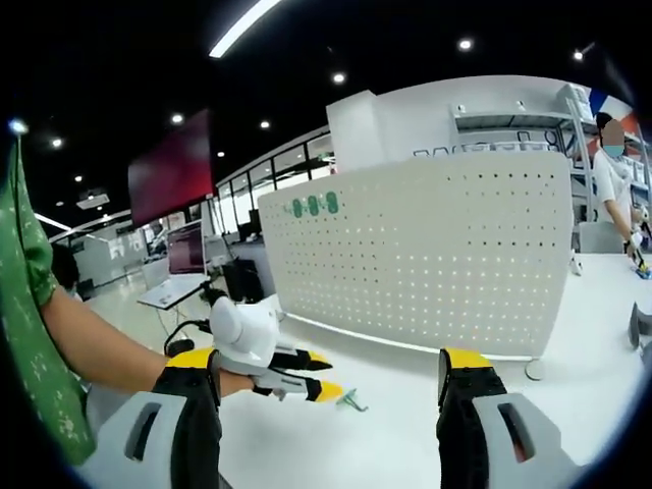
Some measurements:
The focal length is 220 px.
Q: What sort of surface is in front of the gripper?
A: It is a smooth white tabletop in a large indoor room.
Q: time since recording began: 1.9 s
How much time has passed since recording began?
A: 1.9 s
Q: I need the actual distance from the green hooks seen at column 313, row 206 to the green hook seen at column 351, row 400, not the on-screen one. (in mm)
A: ~390 millimetres.
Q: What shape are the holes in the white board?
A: Small and round
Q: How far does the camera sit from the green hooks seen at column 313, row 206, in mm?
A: ~461 millimetres.
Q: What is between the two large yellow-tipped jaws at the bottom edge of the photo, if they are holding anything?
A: Nothing, they are empty
